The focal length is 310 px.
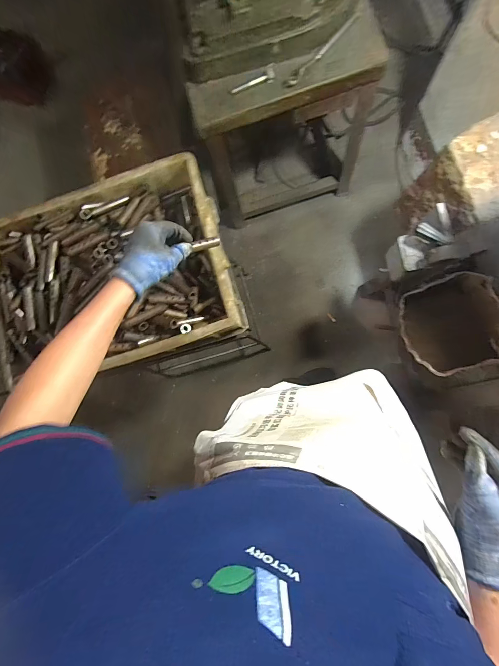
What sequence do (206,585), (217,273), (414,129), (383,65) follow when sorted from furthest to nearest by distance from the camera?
1. (414,129)
2. (383,65)
3. (217,273)
4. (206,585)

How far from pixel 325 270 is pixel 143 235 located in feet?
3.54

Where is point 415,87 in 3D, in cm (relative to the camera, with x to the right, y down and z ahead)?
(72.2, -107.2, 134.3)

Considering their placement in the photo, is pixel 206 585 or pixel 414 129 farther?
pixel 414 129

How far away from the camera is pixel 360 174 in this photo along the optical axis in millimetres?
1437

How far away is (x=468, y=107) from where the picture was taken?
0.91m

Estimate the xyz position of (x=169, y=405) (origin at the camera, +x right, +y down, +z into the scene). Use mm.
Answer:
(-356, 321, 1363)

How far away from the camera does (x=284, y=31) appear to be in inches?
29.47

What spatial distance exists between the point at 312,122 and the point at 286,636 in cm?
163.6

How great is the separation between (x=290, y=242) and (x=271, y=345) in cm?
46.7

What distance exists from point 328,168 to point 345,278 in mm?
444

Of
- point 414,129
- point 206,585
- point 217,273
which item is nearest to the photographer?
point 206,585

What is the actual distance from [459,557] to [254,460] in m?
0.24

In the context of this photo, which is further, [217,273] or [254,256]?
[254,256]

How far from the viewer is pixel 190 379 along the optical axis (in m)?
1.38

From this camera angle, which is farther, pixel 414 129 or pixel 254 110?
pixel 414 129

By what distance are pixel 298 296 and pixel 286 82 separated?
781 mm

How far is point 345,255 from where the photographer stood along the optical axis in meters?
1.33

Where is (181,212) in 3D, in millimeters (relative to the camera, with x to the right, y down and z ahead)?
(-144, -256, 654)

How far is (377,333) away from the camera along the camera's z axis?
1.29 metres

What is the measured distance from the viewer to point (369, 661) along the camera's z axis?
153mm

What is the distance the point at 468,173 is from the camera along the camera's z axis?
0.69 metres

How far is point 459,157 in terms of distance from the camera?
0.71 metres
